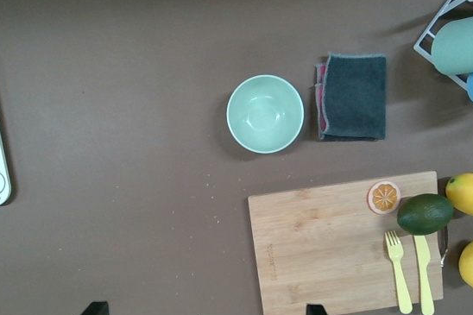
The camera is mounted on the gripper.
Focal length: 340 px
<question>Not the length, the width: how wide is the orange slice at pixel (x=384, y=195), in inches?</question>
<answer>Looks like 2.2 inches.</answer>
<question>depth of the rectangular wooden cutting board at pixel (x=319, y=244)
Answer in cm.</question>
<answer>Depth: 58.9 centimetres.</answer>
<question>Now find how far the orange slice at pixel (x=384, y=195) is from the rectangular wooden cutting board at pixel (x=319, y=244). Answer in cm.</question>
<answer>Somewhere around 14.0 centimetres.</answer>
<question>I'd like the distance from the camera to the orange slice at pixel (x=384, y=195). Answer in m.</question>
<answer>0.574 metres.</answer>
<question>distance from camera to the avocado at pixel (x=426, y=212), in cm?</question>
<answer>It's 52.8 centimetres away.</answer>
